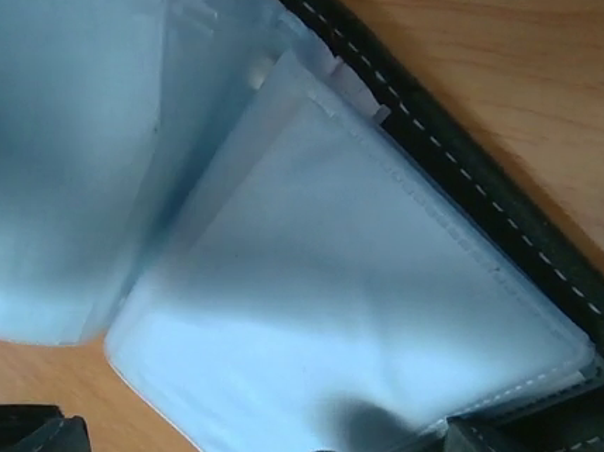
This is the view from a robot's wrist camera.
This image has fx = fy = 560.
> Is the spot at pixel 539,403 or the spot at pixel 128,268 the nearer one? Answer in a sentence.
In the comparison between the spot at pixel 539,403 and the spot at pixel 128,268, the closer to the camera is the spot at pixel 539,403.
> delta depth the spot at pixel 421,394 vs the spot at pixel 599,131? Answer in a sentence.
The offset in depth of the spot at pixel 421,394 relative to the spot at pixel 599,131 is 0.021 metres.
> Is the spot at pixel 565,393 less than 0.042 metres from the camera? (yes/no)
no
